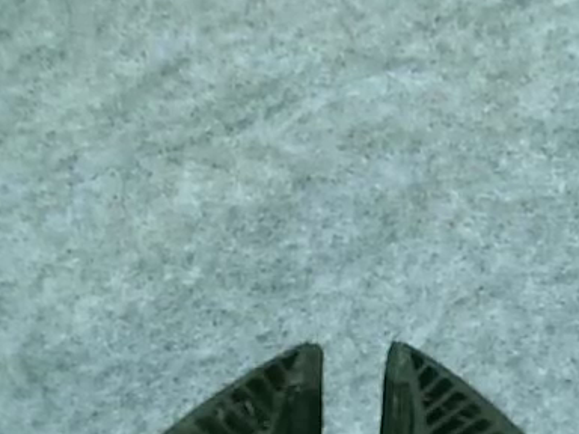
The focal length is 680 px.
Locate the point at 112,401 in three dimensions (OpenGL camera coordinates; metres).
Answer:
(-0.040, -0.042, -0.159)

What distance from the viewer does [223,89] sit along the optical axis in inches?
6.87

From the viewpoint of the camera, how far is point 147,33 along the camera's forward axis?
7.14 inches

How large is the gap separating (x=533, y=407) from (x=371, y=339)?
39 millimetres

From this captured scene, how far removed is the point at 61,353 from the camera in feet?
0.54

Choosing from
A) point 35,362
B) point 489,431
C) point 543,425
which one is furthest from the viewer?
point 35,362

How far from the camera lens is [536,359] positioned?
147mm

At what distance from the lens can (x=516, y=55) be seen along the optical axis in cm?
16.5

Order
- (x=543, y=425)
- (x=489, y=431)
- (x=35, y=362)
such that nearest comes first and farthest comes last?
(x=489, y=431) → (x=543, y=425) → (x=35, y=362)

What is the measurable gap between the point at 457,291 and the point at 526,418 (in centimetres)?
3.2

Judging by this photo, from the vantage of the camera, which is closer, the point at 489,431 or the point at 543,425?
the point at 489,431

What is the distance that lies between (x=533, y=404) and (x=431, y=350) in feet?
0.08

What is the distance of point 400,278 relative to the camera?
156 mm

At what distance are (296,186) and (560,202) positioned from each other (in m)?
0.06

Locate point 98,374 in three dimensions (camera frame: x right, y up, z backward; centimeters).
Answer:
(-4.3, -3.6, -16.1)

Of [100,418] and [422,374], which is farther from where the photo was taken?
[100,418]

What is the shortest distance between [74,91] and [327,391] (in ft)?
0.32

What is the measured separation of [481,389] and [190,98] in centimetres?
10.0

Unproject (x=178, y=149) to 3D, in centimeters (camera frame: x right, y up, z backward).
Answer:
(-2.7, 1.6, -17.2)

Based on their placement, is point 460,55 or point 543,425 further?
point 460,55

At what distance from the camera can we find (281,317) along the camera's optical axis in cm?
15.8

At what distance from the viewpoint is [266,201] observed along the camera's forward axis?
16.5 centimetres

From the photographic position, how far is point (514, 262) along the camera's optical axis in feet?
0.50
